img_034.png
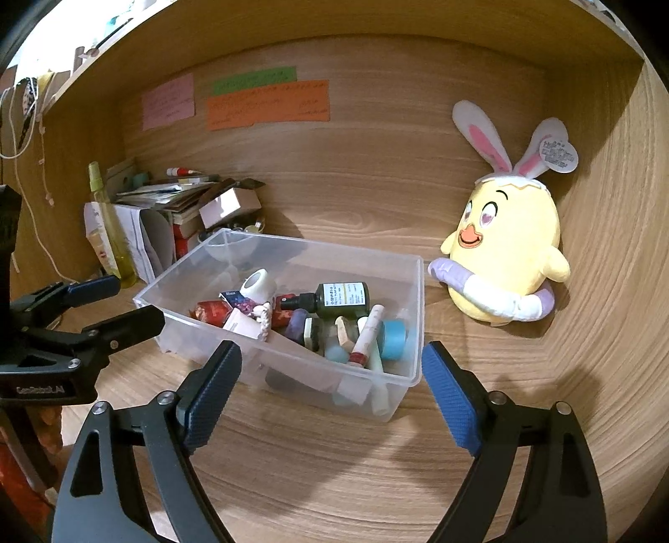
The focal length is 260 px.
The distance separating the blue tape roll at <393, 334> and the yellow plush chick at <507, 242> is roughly 5.8in.
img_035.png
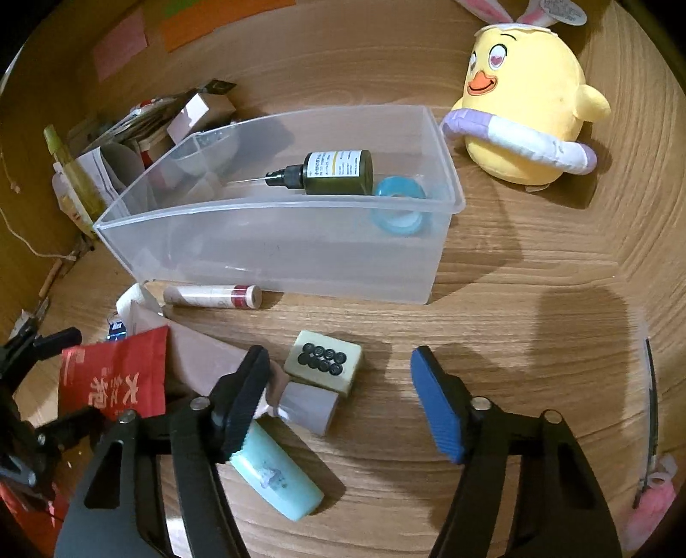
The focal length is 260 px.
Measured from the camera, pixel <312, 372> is 4.7in away.
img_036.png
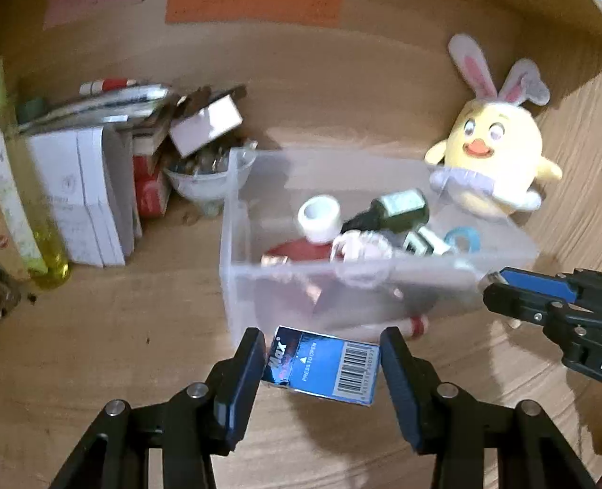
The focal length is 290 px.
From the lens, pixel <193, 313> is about 8.3in away.
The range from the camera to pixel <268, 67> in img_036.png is 12.2in.
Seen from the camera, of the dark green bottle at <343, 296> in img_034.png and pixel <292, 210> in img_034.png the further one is pixel <292, 210> in img_034.png.
